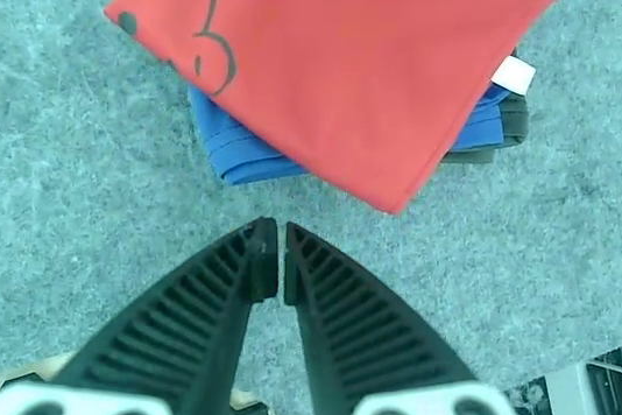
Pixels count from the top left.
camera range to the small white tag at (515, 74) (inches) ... 9.1
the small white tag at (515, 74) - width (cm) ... 1.6
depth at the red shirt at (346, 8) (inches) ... 8.9
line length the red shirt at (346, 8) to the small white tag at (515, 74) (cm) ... 8.0
